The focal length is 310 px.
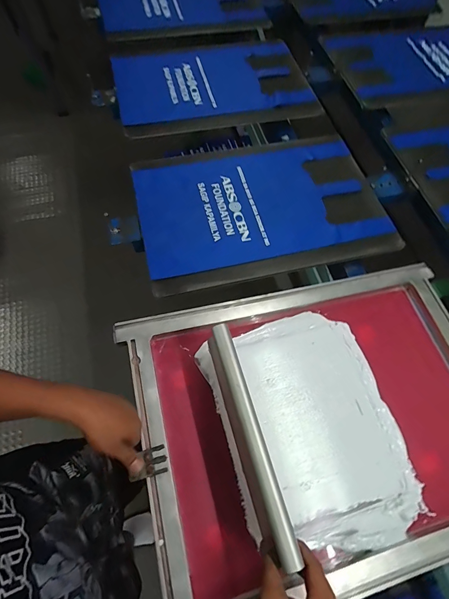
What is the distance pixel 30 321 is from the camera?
145.8cm

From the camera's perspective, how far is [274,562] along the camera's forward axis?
36.6 cm

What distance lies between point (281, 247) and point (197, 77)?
0.677 meters

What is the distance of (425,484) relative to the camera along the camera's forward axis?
1.709ft

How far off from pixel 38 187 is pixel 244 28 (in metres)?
1.357

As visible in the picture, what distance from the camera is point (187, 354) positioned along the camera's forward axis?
586mm

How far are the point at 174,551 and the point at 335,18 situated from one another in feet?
5.925

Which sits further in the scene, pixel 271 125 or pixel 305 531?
pixel 271 125

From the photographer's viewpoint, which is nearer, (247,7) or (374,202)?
(374,202)

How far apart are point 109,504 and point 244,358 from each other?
354 mm

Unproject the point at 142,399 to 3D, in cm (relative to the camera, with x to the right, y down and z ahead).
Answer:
(-13.6, 16.7, 52.0)

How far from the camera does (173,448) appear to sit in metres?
0.540

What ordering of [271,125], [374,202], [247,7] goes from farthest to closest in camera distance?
1. [247,7]
2. [271,125]
3. [374,202]

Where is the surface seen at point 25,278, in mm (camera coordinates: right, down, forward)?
(-1006, -105, 1583)

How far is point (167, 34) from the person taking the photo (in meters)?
1.122

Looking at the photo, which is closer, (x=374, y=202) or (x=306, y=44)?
(x=374, y=202)

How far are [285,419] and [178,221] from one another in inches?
20.02

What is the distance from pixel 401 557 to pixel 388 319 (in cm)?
39.0

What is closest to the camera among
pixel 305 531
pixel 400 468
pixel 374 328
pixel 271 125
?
pixel 305 531

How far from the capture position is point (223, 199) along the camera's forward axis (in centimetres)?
78.6

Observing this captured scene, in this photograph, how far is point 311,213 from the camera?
0.773 metres

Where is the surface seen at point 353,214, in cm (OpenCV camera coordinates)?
(31.6, -20.9, 76.9)

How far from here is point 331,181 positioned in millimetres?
822
